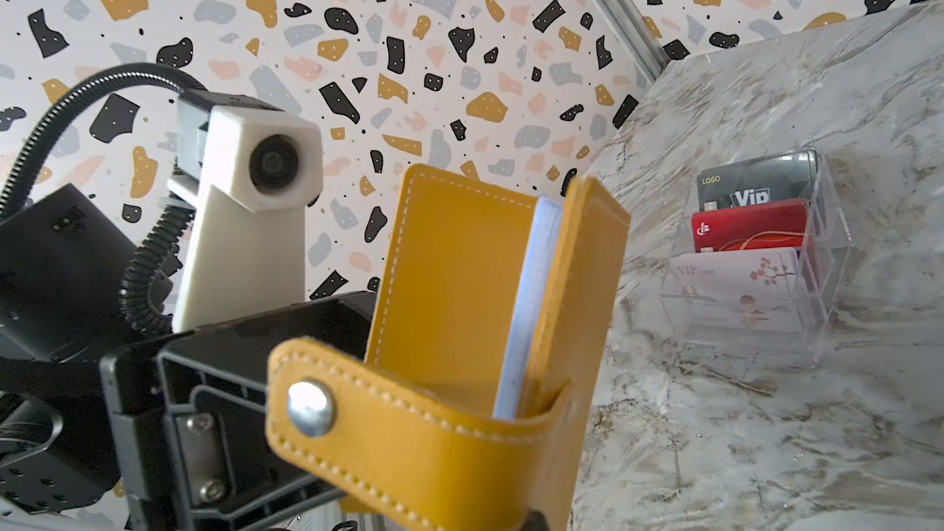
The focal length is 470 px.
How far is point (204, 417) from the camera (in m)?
0.14
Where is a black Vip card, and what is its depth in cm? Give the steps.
Position in the image: (771, 178)
Edges: (697, 188), (816, 171)
Size in the image = sqrt((816 - 697)^2 + (188 - 171)^2) = 120 px
Actual size: about 8.3 cm
Distance from the camera = focal length * actual size / size in the image = 470 * 8.3 / 120 = 32.5 cm
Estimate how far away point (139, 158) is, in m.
0.58
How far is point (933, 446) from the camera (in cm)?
23.2
